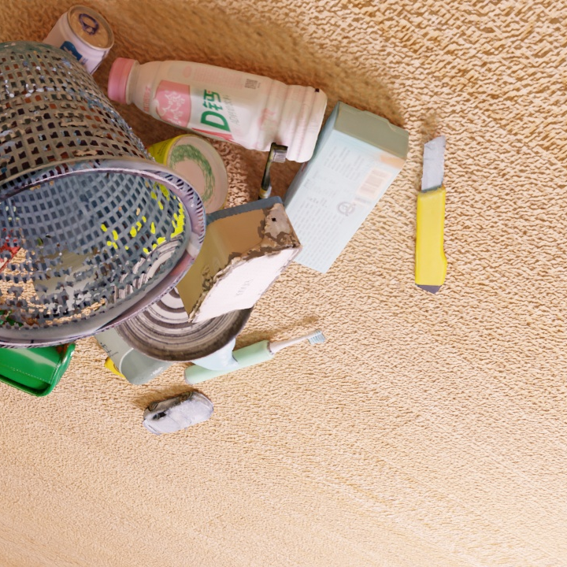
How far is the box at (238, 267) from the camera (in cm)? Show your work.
Opposite edges: (174, 289), (301, 247)
Real size ≈ 13.6 cm
Size in pixels = √((301 − 174)² + (289 − 247)²) = 134 px
Focal length ≈ 720 px
Distance from the camera = focal length × real size ÷ size in pixels = 720 × 13.6 ÷ 134 = 73.1 cm
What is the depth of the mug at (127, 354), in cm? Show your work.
Opposite edges: (95, 335), (160, 374)
Real size ≈ 9.4 cm
Size in pixels = √((160 − 95)² + (374 − 335)²) = 76 px
Distance from the camera = focal length × real size ÷ size in pixels = 720 × 9.4 ÷ 76 = 89.1 cm
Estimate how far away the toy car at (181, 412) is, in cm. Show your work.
Opposite edges: (142, 424), (212, 402)
Real size ≈ 11.1 cm
Size in pixels = √((212 − 142)² + (424 − 402)²) = 73 px
Distance from the camera = focal length × real size ÷ size in pixels = 720 × 11.1 ÷ 73 = 109.5 cm
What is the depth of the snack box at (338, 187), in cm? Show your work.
Opposite edges: (380, 116), (297, 263)
Real size ≈ 16.7 cm
Size in pixels = √((380 − 297)² + (263 − 116)²) = 169 px
Distance from the camera = focal length × real size ÷ size in pixels = 720 × 16.7 ÷ 169 = 71.1 cm
